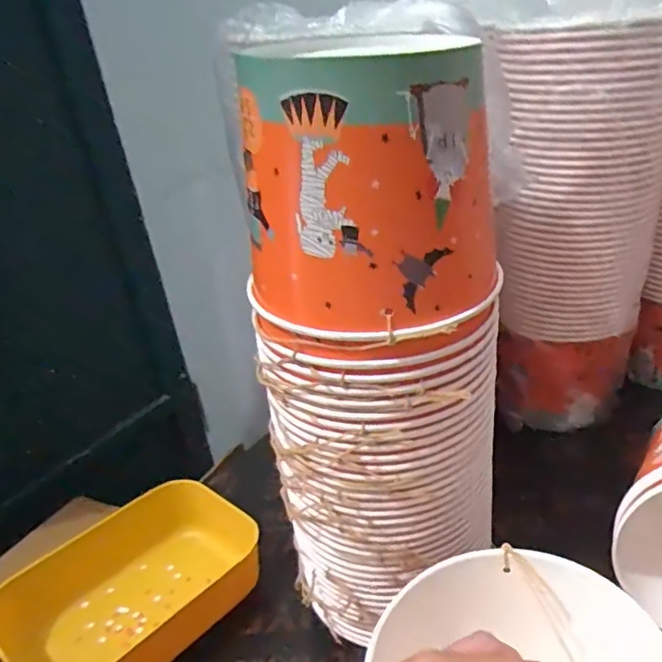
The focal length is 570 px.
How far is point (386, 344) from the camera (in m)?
0.32
